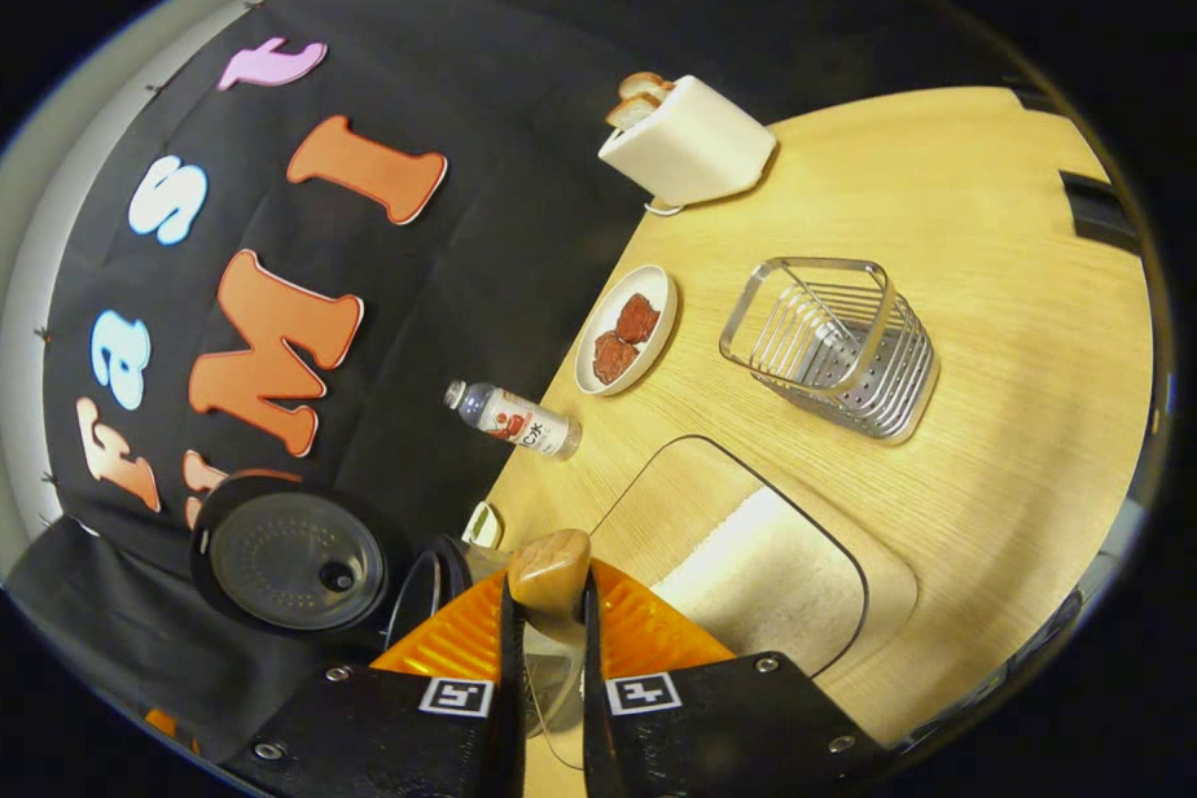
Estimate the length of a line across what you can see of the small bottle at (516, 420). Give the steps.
True size ≈ 19.0 cm
Opposite edges: (447, 390), (576, 446)
Size in the image = √((576 − 447)² + (446 − 390)²) = 141 px
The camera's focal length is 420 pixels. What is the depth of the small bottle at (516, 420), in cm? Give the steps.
Distance from the camera = focal length × true size / size in the image = 420 × 19.0 / 141 = 56.6 cm
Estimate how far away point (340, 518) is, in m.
0.386
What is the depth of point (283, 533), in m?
0.348
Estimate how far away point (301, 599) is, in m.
0.345
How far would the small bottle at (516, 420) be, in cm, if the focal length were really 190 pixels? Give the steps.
Distance from the camera = focal length × true size / size in the image = 190 × 19.0 / 141 = 25.6 cm
